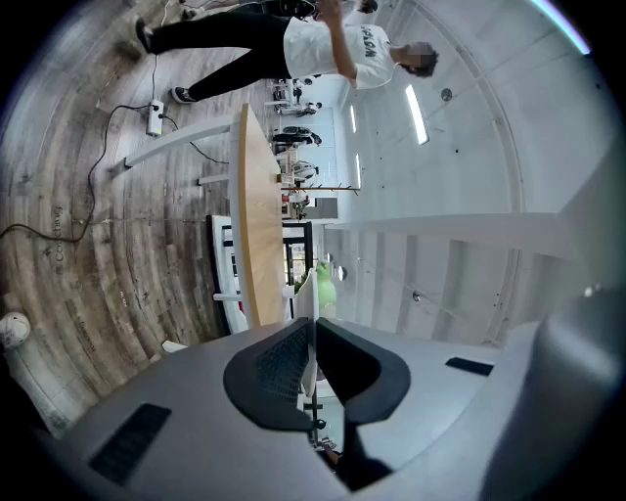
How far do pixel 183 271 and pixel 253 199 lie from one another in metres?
0.94

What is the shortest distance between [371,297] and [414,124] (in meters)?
5.92

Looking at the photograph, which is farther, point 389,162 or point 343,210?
point 343,210

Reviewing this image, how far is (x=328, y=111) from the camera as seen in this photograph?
185.26 inches

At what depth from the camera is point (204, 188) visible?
3.830 feet

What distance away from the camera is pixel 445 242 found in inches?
91.52

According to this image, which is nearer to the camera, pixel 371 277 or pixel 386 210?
pixel 386 210

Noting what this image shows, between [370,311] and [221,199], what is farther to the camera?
[370,311]

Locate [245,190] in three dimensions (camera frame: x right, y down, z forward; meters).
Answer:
(-0.212, -0.186, 0.432)

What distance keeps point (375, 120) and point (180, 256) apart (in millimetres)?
6626

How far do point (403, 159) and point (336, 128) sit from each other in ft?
10.77

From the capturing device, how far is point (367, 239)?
5809 millimetres

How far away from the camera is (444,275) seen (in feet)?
7.69

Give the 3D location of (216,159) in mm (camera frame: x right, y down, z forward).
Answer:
(-1037, -960, 1300)

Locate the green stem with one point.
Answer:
[322,285]

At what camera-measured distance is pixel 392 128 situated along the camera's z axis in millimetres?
3381

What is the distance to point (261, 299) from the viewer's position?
575mm

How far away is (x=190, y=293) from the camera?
967mm
